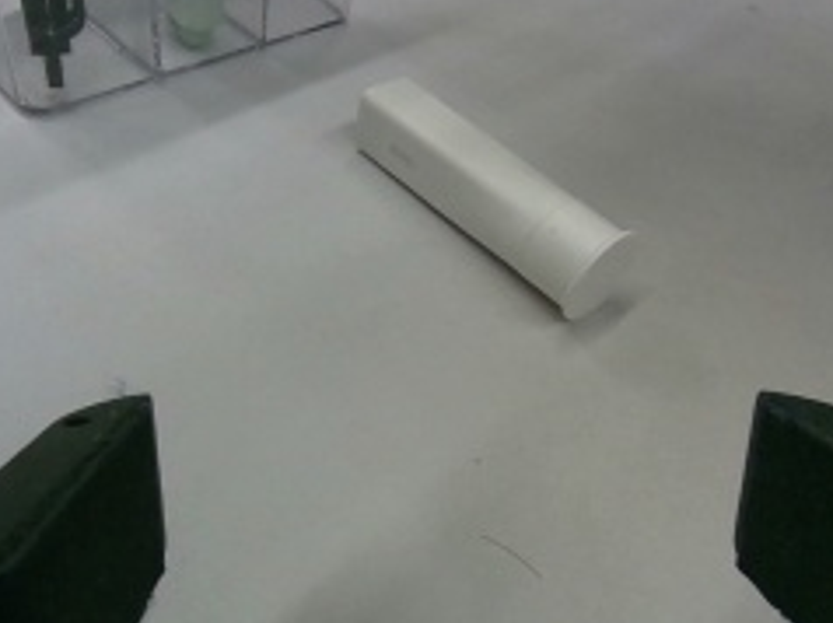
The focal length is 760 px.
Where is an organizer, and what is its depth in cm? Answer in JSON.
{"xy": [75, 29], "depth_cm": 20.9}
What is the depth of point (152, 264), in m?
0.19
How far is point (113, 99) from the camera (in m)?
0.23
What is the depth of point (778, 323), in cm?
21.5
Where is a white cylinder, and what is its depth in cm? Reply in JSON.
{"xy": [537, 229], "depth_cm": 19.2}
